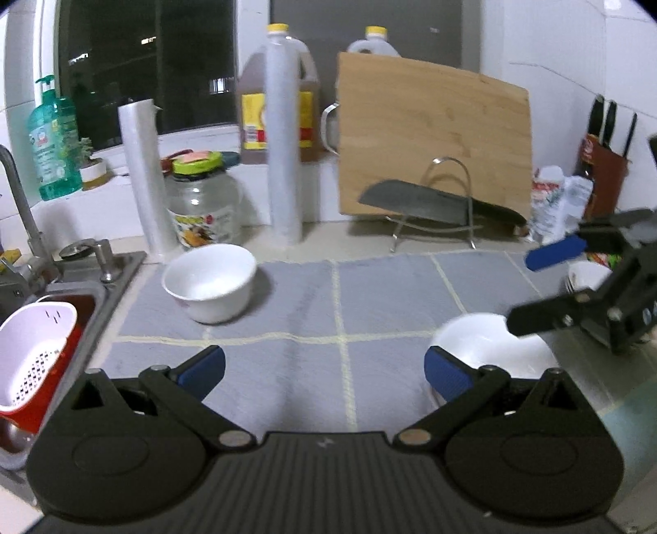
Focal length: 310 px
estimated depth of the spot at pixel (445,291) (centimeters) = 37.3
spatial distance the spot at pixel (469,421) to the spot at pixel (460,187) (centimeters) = 44.4
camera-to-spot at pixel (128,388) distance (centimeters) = 7.9
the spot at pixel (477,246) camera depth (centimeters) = 47.6
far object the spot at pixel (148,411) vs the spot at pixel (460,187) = spot at pixel (460,187)
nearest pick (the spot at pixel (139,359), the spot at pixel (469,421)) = spot at pixel (469,421)
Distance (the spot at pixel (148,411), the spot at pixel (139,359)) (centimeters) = 24.3
